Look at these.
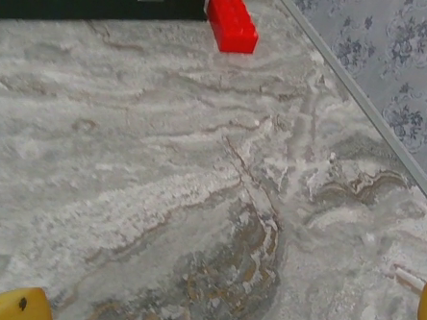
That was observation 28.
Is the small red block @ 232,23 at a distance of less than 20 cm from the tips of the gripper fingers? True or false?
False.
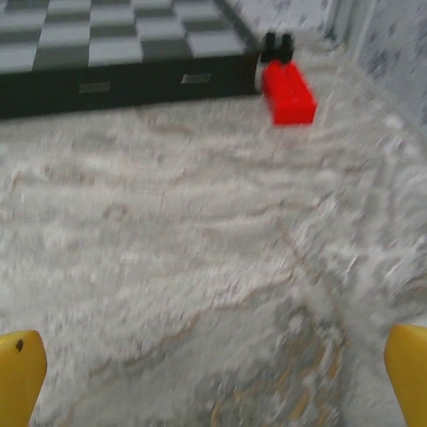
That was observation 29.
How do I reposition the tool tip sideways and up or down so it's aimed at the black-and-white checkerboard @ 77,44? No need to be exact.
Left by 11 cm, then up by 8 cm.
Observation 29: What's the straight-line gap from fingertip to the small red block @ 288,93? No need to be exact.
About 23 cm.
